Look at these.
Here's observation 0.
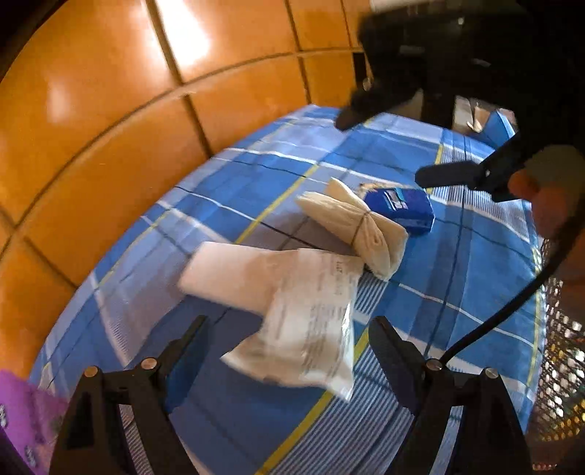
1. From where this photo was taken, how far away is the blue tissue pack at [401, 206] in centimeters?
18.8 centimeters
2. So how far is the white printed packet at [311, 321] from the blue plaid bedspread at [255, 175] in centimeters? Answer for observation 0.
24.9 centimeters
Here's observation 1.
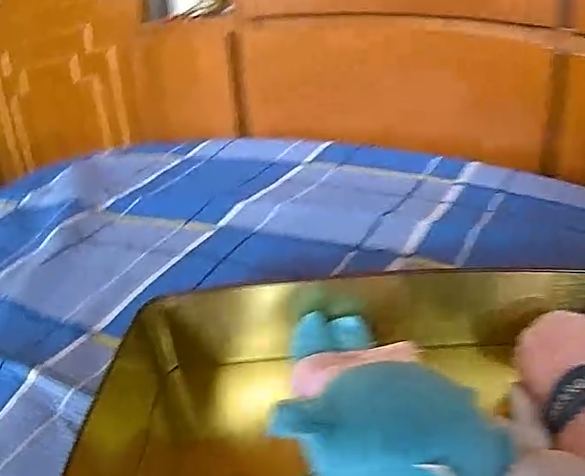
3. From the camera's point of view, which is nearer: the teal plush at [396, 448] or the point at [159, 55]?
The teal plush at [396, 448]
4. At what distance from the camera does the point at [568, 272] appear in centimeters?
27.7 centimeters
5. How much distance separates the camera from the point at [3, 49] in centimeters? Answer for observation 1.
144.8 centimeters
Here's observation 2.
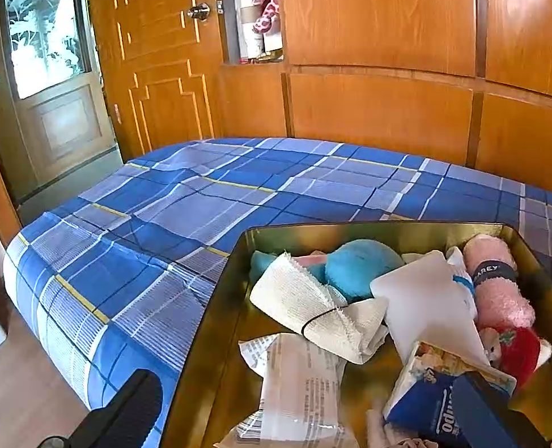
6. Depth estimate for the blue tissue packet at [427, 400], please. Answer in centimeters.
16.6 centimeters
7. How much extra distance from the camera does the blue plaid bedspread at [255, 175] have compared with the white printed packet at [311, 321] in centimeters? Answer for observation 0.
18.0 centimeters
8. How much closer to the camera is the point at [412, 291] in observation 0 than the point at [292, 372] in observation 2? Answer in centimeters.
3.2 centimeters
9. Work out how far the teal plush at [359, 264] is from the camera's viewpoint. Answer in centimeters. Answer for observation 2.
24.8 centimeters
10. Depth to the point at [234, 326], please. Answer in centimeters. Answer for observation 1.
30.1 centimeters
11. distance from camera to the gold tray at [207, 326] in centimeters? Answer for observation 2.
24.3 centimeters
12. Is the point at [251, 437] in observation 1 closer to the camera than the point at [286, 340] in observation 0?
No
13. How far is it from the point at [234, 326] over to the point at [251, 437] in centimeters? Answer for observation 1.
6.5 centimeters
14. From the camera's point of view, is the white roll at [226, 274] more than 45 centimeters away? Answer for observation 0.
No
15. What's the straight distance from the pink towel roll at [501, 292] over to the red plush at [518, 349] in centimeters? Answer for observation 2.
6.2 centimeters
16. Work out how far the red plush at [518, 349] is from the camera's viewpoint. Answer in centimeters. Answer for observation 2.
18.3 centimeters
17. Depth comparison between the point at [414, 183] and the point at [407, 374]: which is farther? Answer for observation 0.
The point at [414, 183]
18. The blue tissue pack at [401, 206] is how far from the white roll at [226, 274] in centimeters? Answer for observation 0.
17.2 centimeters
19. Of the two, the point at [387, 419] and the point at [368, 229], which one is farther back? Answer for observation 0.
The point at [368, 229]
